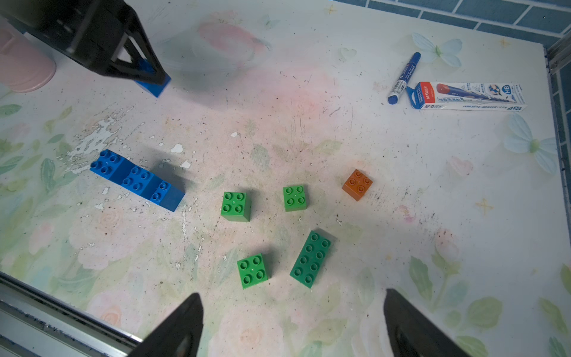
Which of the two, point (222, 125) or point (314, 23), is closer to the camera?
point (222, 125)

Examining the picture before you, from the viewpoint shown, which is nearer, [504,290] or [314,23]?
[504,290]

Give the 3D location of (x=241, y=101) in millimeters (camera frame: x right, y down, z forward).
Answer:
(-89, -146, 381)

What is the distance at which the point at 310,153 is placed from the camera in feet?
1.121

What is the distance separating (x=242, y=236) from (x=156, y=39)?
0.457 meters

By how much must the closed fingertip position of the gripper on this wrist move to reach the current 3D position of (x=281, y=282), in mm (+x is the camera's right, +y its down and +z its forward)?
(-10, 76, 182)

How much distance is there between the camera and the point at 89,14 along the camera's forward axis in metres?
0.178

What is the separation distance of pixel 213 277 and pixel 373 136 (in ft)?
1.081

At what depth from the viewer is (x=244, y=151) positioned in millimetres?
346

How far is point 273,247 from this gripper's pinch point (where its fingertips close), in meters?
0.201

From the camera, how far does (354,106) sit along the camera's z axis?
0.372 meters

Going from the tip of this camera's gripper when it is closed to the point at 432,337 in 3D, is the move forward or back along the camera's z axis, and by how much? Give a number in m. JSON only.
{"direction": "back", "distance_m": 0.030}

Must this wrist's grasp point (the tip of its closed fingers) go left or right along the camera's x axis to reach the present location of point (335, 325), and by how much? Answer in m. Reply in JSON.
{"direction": "right", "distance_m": 0.061}

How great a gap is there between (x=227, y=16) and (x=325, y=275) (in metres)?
0.550

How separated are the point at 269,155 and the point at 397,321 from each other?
0.288 metres

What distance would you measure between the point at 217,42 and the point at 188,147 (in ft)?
0.806

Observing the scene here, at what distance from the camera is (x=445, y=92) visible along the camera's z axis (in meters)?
0.358

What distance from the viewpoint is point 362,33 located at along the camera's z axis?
0.438 meters

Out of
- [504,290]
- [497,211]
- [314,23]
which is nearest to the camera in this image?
[504,290]

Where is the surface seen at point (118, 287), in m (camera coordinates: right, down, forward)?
(-0.236, 0.134, 0.278)

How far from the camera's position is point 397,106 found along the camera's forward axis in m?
0.370

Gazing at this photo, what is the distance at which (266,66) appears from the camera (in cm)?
41.1

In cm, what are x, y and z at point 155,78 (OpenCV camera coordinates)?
(-16.7, -12.4, 25.2)

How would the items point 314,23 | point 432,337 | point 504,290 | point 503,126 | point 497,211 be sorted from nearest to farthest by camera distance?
point 432,337 < point 504,290 < point 497,211 < point 503,126 < point 314,23

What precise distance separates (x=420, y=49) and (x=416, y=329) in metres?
0.521

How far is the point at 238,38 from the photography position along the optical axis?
44.0 cm

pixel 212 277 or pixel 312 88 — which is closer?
pixel 212 277
